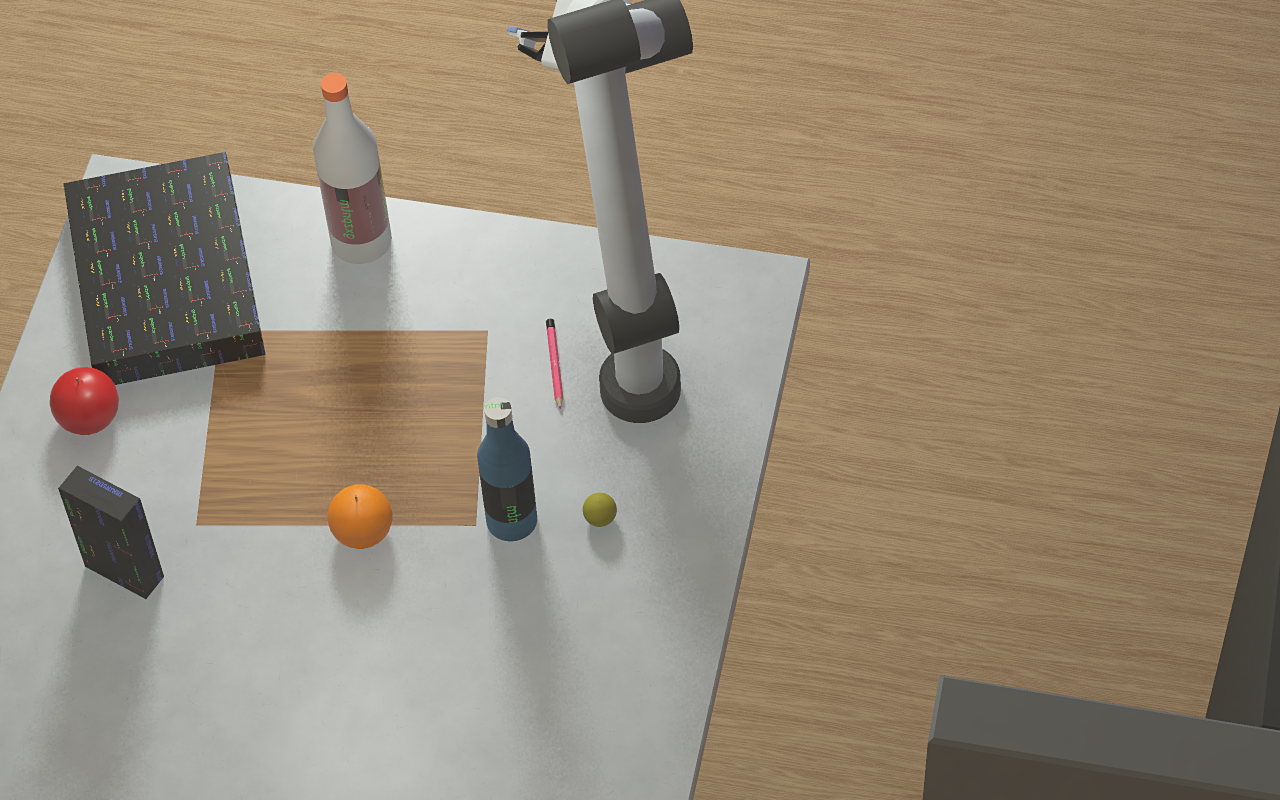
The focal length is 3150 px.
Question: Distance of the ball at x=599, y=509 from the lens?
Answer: Approximately 3.63 m.

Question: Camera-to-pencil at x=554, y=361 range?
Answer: Approximately 3.78 m.

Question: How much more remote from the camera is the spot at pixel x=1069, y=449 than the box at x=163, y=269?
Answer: Approximately 0.64 m.

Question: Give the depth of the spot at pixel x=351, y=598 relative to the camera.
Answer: Approximately 3.62 m.

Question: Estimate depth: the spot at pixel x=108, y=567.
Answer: Approximately 3.61 m.

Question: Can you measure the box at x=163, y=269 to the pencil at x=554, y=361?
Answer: Approximately 0.49 m.

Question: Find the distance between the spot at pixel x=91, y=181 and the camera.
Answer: Approximately 3.91 m.

